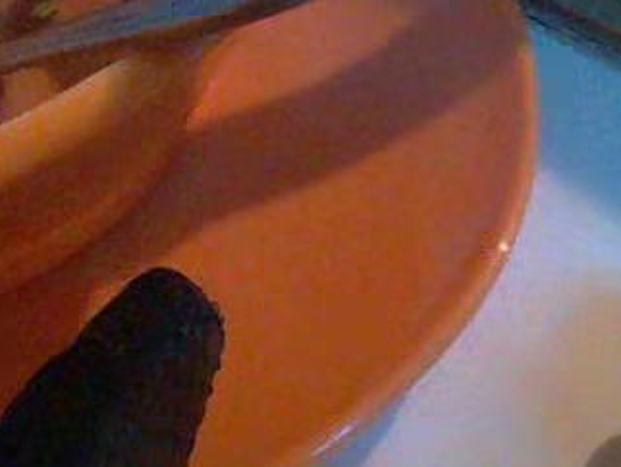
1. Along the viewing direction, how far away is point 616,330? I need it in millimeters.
116
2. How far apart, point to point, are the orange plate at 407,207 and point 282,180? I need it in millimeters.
25
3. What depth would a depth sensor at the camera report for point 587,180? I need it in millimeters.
136
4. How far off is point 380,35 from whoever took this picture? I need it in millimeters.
155
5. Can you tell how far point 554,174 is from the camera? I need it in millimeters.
137
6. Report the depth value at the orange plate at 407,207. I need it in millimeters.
125
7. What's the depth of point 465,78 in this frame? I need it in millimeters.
140
